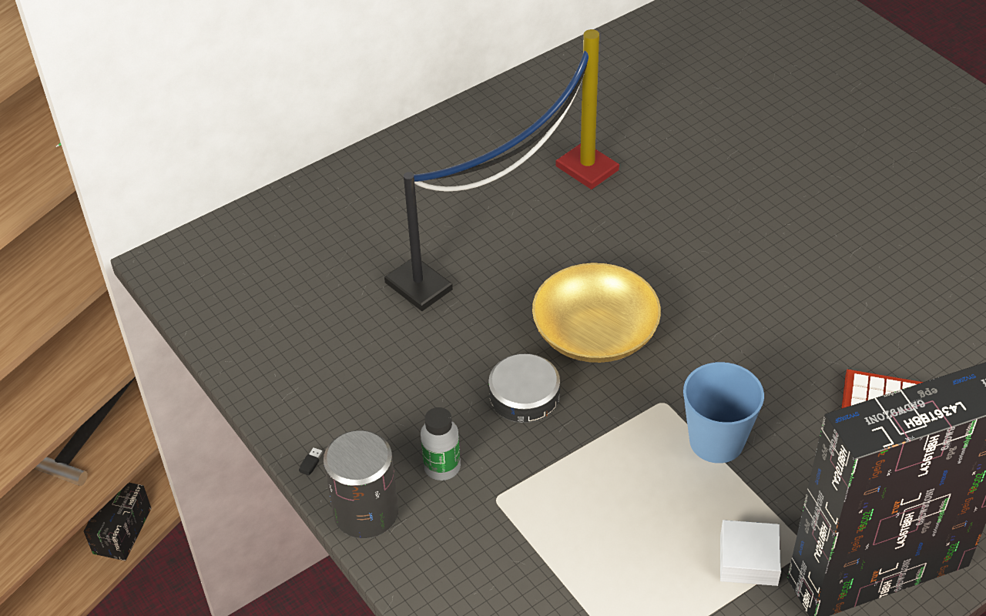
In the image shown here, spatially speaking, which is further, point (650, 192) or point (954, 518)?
point (650, 192)

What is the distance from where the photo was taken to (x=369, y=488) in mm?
1583

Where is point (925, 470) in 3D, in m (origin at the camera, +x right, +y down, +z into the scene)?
(0.415, 0.156, 1.419)

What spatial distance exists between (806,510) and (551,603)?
29.3 cm

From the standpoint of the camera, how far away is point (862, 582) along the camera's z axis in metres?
1.544

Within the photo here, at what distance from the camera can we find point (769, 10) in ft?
7.510

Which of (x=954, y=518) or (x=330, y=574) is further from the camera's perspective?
(x=330, y=574)

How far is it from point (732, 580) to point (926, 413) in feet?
1.068

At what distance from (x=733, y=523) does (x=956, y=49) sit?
2409mm

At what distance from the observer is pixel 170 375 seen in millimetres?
2169

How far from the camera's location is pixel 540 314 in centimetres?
184.1

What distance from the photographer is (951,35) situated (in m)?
3.718

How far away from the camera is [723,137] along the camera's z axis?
2093 mm

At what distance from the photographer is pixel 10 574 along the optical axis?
96.35 inches

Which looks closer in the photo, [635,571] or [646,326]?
[635,571]

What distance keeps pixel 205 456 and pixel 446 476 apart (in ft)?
2.461

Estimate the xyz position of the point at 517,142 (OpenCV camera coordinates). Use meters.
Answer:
(0.031, -0.212, 1.887)

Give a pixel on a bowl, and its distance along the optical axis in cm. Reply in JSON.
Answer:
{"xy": [596, 312], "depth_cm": 186.9}

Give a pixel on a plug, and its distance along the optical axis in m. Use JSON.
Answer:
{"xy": [310, 461], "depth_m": 1.717}
